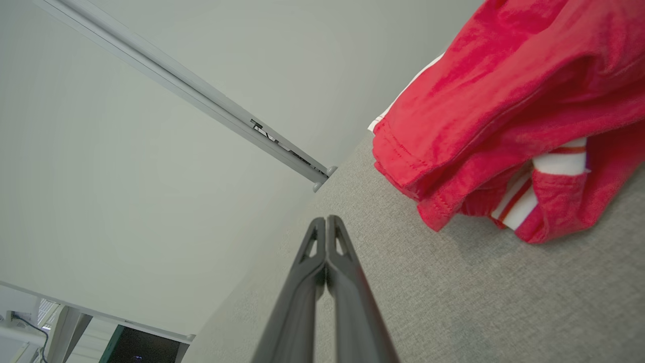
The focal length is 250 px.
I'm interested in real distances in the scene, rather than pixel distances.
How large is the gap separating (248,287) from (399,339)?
372 mm

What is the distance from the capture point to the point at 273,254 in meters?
0.460

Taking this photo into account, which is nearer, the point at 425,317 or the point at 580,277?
the point at 580,277

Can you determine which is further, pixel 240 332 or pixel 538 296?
pixel 240 332

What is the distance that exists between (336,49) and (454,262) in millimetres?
537

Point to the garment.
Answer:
(509, 106)

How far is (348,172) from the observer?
1.291 ft

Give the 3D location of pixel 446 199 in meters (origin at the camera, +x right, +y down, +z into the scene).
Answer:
(0.071, -0.001, 0.139)

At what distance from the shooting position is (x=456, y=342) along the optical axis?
0.144m

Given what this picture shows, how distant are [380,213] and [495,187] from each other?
13.0cm

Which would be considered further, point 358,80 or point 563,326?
point 358,80

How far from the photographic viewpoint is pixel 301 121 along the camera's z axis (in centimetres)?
61.1

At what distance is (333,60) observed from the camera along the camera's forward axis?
555 millimetres

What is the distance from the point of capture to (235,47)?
510 millimetres

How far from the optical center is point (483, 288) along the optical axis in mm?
148

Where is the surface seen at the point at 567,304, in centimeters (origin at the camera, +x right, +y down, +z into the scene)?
(11.9, 5.0, 11.4)

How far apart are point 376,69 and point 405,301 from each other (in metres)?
0.555

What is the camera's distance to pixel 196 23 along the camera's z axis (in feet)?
1.574
